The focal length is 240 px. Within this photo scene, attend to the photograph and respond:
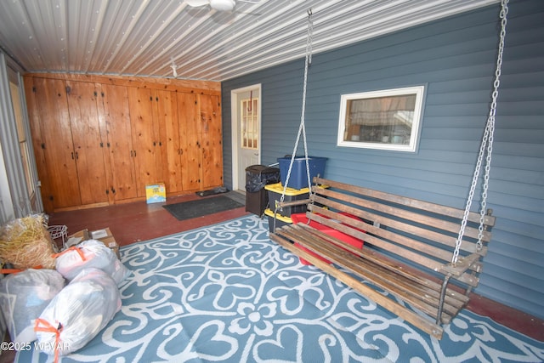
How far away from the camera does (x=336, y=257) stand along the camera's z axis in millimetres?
2223

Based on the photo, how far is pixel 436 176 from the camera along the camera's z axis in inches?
101

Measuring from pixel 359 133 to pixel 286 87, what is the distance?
5.37 feet

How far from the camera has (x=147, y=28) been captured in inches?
107

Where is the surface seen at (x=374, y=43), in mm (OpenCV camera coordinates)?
(1244, -1673, 2912)

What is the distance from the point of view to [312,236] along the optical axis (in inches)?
104

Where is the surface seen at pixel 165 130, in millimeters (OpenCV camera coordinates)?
(-2359, -1128, 5301)

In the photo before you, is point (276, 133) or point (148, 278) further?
point (276, 133)

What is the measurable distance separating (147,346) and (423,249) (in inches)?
91.1

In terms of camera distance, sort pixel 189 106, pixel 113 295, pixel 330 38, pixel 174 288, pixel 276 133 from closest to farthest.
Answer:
pixel 113 295, pixel 174 288, pixel 330 38, pixel 276 133, pixel 189 106

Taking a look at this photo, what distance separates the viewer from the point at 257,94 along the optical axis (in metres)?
4.98

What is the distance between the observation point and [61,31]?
8.79 feet

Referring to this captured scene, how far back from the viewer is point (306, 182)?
11.1 feet

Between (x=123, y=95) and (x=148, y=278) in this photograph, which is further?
(x=123, y=95)

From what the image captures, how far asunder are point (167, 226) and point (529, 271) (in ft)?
14.1

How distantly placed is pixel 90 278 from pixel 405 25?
3874 millimetres

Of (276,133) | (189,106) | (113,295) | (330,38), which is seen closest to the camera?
(113,295)

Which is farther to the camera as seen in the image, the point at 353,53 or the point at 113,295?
the point at 353,53

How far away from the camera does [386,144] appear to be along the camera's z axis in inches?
117

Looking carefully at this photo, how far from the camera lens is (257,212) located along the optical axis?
13.8ft

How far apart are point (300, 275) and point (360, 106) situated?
2279 millimetres

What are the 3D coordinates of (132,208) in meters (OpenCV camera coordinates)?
(-2.76, 0.54, 4.73)

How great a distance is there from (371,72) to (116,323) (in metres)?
3.67
